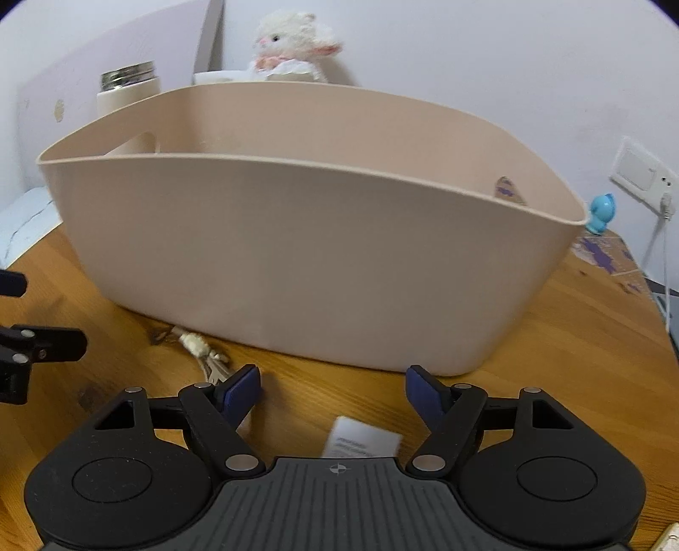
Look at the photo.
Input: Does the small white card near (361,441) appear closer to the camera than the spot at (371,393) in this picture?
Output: Yes
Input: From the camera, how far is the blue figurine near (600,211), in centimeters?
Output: ~34.1 cm
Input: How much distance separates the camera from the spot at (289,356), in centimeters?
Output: ~17.2 cm
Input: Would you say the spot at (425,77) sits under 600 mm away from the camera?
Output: Yes
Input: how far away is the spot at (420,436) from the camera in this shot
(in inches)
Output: ~5.7 in
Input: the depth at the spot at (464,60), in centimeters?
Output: ~35.6 cm
